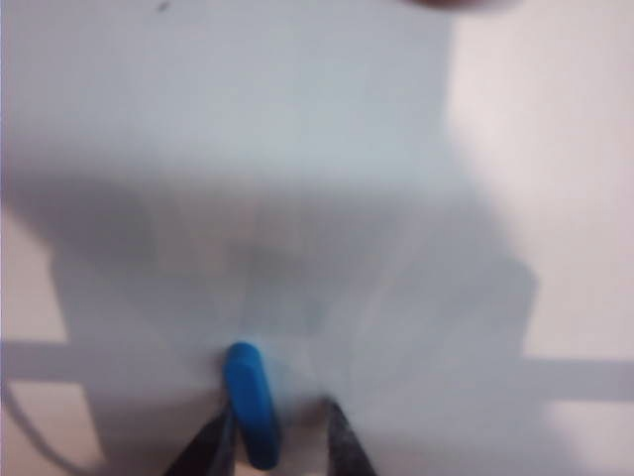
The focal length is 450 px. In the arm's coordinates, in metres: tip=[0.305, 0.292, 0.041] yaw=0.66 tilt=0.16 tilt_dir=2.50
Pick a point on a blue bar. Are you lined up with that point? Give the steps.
Blue bar: pixel (250, 402)
Going straight down, the gripper lands at: (280, 412)
Error right in the image ~ -0.005 m
Error up in the image ~ 0.006 m
Image right, in the arm's axes = (cos(yaw), sin(yaw)) = (cos(0.66), sin(0.66)) = (0.790, 0.613)
Image up, in the arm's axes = (-sin(yaw), cos(yaw)) = (-0.613, 0.790)
Move = error right * image right + error up * image up = -0.005 * (0.790, 0.613) + 0.006 * (-0.613, 0.790) = (-0.008, 0.002) m
Target = tip + move = (0.305, 0.292) + (-0.008, 0.002) = (0.297, 0.294) m
Length of the move = sqrt((-0.008)**2 + 0.002**2) = 0.008 m
Lined up (within 0.02 m)? 0.008 < 0.02, so yes
